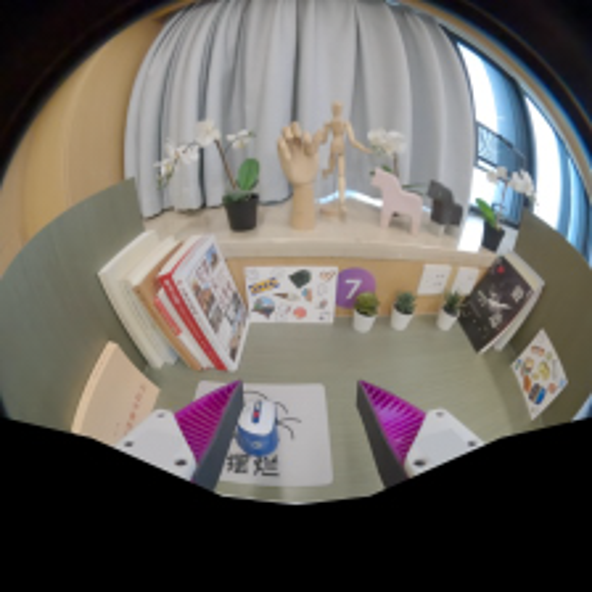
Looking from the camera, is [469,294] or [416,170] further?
[416,170]

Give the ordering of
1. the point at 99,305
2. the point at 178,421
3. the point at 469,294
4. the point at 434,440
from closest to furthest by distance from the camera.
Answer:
1. the point at 434,440
2. the point at 178,421
3. the point at 99,305
4. the point at 469,294

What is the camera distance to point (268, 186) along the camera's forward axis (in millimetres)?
662

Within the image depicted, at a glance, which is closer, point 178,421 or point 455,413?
point 178,421

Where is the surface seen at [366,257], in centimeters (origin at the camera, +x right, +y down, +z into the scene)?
(15.5, -8.4, 49.6)

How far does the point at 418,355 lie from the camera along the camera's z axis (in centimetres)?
48.0

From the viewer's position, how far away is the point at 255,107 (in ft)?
1.802

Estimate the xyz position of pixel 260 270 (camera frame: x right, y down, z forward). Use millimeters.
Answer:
(-81, -55, 515)

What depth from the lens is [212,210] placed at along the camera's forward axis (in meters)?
0.703

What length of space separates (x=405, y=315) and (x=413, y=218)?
9.53 inches

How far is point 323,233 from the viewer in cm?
50.6

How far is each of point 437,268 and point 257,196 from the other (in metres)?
0.473

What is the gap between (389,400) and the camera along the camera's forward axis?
119mm

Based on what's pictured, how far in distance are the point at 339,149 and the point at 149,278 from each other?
0.523 meters

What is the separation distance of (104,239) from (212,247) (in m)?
0.234

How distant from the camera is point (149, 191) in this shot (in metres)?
0.642

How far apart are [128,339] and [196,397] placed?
19.4 cm

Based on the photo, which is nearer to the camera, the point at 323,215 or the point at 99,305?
the point at 99,305

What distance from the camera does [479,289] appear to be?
0.511m

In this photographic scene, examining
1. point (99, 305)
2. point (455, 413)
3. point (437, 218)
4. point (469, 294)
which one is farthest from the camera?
point (469, 294)

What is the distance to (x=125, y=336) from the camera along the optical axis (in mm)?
380

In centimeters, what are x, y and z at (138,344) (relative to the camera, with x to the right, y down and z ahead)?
(-33.4, 10.5, 39.8)

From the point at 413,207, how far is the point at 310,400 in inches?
19.35
